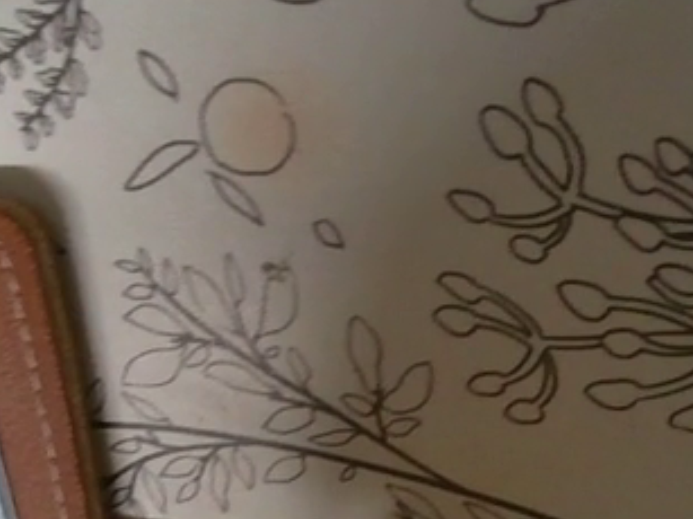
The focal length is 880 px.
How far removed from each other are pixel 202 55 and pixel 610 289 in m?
0.040

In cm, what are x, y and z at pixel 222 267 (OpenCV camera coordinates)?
(-1.2, 0.1, 8.6)

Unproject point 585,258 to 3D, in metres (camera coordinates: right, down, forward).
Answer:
(0.019, 0.000, 0.074)

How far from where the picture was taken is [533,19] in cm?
6.9

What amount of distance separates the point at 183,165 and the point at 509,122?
0.098ft

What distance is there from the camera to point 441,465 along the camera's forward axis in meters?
0.086

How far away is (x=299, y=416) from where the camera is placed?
89 mm

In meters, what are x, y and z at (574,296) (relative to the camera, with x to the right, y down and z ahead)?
(0.019, 0.003, 0.076)

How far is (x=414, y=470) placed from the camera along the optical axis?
0.287 ft

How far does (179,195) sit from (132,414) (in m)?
0.028

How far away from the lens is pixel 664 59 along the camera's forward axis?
0.221 feet

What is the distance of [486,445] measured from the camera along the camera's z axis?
0.275 ft

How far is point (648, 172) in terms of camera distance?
7.1 cm

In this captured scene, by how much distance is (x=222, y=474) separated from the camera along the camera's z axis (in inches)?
3.77

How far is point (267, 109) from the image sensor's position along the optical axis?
7.8 centimetres
